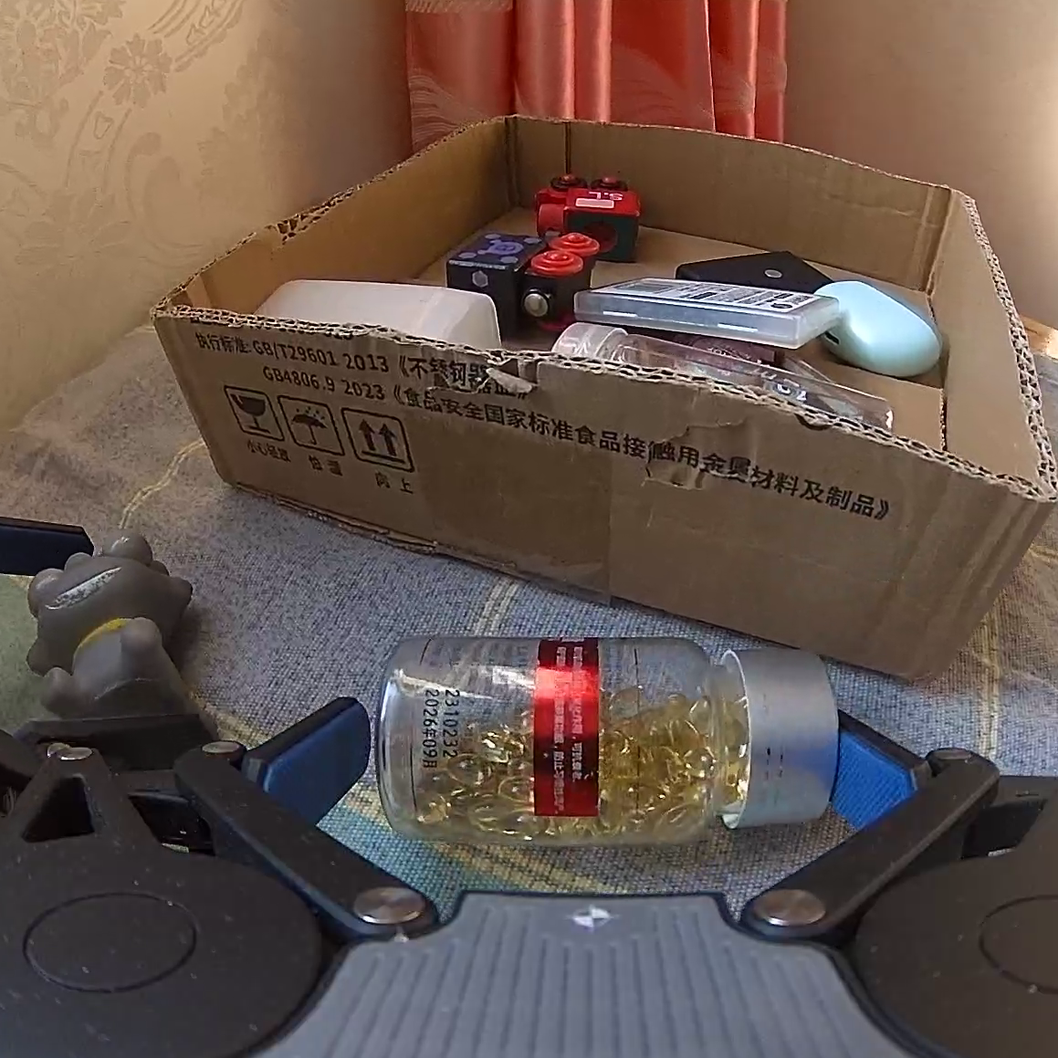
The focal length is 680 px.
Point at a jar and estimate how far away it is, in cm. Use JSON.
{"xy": [549, 743], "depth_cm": 11.2}
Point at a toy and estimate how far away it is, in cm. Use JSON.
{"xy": [879, 335], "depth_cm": 23.1}
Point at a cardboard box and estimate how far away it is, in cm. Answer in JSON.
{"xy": [748, 512], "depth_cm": 14.7}
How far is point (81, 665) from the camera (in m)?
0.136
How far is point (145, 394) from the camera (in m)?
0.256
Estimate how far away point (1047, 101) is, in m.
0.625
